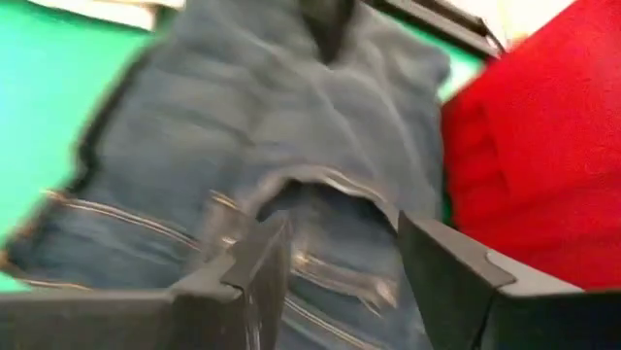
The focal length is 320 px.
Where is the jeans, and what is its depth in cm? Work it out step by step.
Location: (248, 129)
Edges: (96, 161), (440, 184)
Size in pixels = √((440 − 96)² + (184 − 161)²) = 345 px
Real size ≈ 23.1 cm
Distance from the camera = focal length × real size ÷ size in pixels = 320 × 23.1 ÷ 345 = 21.4 cm
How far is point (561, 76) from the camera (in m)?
0.21
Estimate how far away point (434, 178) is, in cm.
24.7
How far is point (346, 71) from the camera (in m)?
0.24
